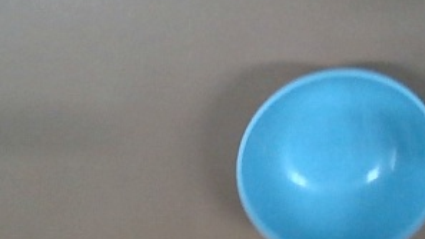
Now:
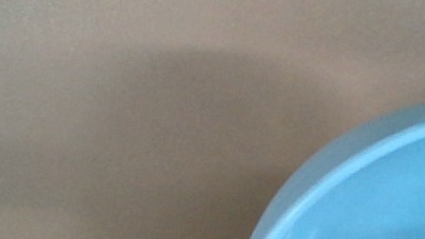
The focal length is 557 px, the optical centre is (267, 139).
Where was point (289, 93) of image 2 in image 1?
out of view
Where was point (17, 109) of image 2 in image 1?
[254, 66]
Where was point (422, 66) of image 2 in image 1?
out of view
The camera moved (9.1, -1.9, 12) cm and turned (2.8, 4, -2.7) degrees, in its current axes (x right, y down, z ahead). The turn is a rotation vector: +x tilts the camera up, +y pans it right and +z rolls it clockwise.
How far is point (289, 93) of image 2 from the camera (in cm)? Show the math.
In image 1: out of view, so can't triangulate
Depth by eye ≈ 28.0 cm
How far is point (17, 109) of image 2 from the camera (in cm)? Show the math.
In image 1: (254, 66)
Lens distortion: small
Corrected for the turn = (254, 66) rotated by (-2.8, -4, 2.7) degrees = (218, 92)
Parallax in x = 218 − 17 = 201 px
Pixels from centre = 218 − 267 = -49 px
Depth = (focal length × move right − pixels from centre × move ahead) / parallax = (557 × 9.1 − (-49) × 12) / 201 = (5068.7 − (-588)) / 201 = 5656.7 / 201 = 28.1 cm
